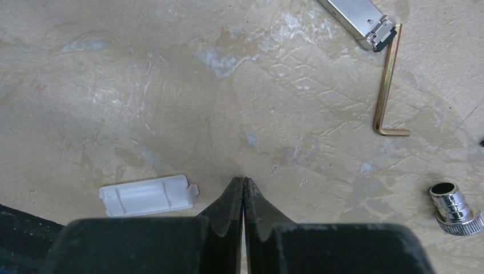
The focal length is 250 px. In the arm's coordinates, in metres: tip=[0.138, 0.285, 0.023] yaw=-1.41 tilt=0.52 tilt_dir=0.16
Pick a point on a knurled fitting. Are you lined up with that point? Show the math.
Knurled fitting: pixel (459, 217)
Where the gripper would land: (243, 177)
Error right in the picture ≈ 0.132 m
Error up in the picture ≈ -0.021 m
Picture right, in the arm's axes = (cos(yaw), sin(yaw)) = (cos(-1.41), sin(-1.41)) = (0.160, -0.987)
Picture up, in the arm's axes = (-sin(yaw), cos(yaw)) = (0.987, 0.160)
Move = error right × picture right + error up × picture up = 0.132 × (0.160, -0.987) + (-0.021) × (0.987, 0.160) = (0.000, -0.134) m
New position = tip + move = (0.138, 0.285) + (0.000, -0.134) = (0.138, 0.151) m
Length of the move = √(0.000² + (-0.134)²) = 0.134 m
Lined up (within 0.02 m)? 0.134 ≥ 0.02, so no
